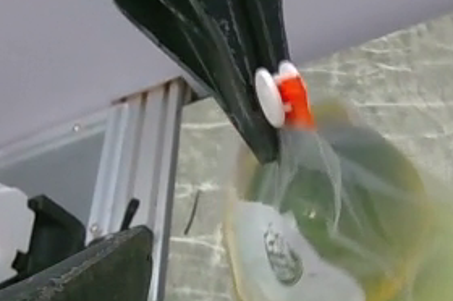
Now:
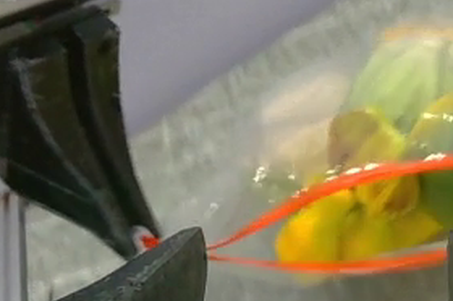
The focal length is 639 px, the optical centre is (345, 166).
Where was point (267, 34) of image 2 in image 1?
out of view
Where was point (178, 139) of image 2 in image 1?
[347, 81]
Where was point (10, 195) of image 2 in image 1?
[172, 87]
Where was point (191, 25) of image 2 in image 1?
out of view
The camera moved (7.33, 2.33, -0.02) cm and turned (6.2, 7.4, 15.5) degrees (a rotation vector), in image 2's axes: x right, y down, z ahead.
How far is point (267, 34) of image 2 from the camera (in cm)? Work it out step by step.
Same point in image 1: out of view, so can't triangulate
Estimated depth ≈ 68.6 cm
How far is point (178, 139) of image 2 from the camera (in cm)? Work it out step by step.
Same point in image 1: (347, 81)
Lens distortion: small
Without the rotation = (347, 81) rotated by (-6.2, -7.4, -15.5) degrees = (252, 163)
Parallax in x = 252 − 178 = 74 px
Pixels from centre = 252 − 345 = -93 px
Depth = (focal length × move right − pixels from centre × move ahead) / parallax = (639 × 7.33 − (-93) × (-0.02)) / 74 = (4683.87 − 1.86) / 74 = 4682.01 / 74 = 63.3 cm
